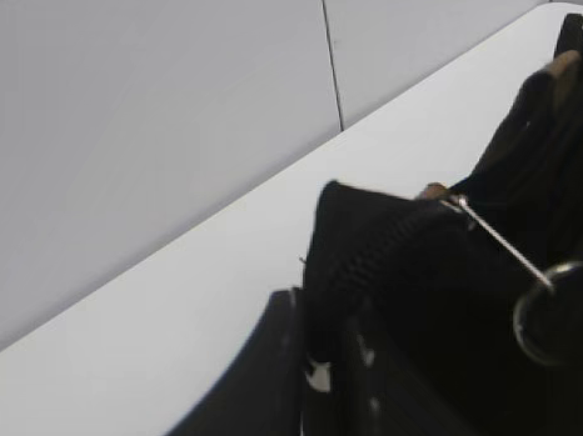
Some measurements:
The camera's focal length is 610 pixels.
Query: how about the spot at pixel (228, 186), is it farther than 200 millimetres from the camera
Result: yes
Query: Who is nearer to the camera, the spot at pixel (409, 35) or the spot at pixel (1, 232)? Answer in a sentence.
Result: Looking at the spot at pixel (409, 35) and the spot at pixel (1, 232), what sits nearer the lens is the spot at pixel (1, 232).
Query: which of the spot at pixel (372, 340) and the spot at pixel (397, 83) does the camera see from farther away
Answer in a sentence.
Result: Out of the spot at pixel (372, 340) and the spot at pixel (397, 83), the one further from the camera is the spot at pixel (397, 83).
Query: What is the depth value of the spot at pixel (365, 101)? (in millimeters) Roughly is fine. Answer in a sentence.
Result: Seen from the camera, the spot at pixel (365, 101) lies at a depth of 617 millimetres.
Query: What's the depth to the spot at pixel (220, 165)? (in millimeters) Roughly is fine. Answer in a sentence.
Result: Looking through the camera, the spot at pixel (220, 165) is about 529 millimetres away.
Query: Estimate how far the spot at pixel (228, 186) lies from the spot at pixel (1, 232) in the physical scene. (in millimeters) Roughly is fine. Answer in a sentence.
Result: The actual distance between the spot at pixel (1, 232) and the spot at pixel (228, 186) is close to 186 millimetres.
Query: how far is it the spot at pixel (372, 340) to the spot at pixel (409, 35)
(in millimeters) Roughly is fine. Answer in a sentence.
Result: The 3D distance between the spot at pixel (372, 340) and the spot at pixel (409, 35) comes to 573 millimetres.
